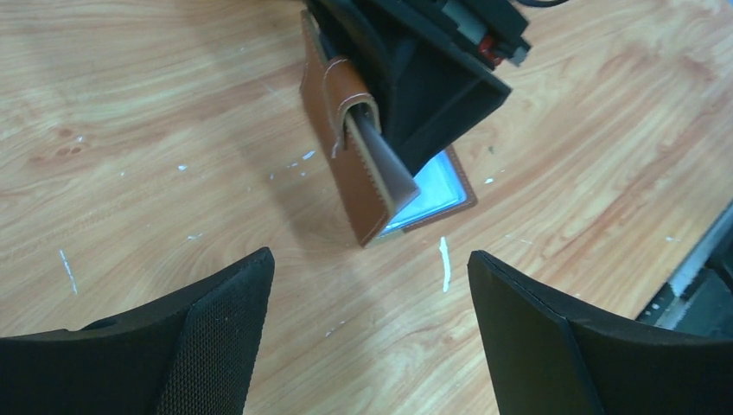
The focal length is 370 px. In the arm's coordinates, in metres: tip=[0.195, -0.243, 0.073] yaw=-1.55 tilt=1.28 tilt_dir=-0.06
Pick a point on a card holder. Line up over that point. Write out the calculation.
Card holder: pixel (388, 211)
Going straight down, the gripper lands at: (339, 287)
Offset right in the picture ≈ 0.006 m
Offset up in the picture ≈ 0.021 m
Picture right, in the arm's axes = (cos(yaw), sin(yaw)) = (cos(-1.55), sin(-1.55)) = (0.021, -1.000)
Picture up, in the arm's axes = (-sin(yaw), cos(yaw)) = (1.000, 0.021)
Move = offset right · picture right + offset up · picture up = 0.006 · (0.021, -1.000) + 0.021 · (1.000, 0.021) = (0.021, -0.006) m
Target = tip + move = (0.195, -0.243) + (0.021, -0.006) = (0.216, -0.249) m
Distance to move = √(0.021² + (-0.006)²) = 0.022 m
Lined up before moving (within 0.02 m)? 0.022 ≥ 0.02, so no
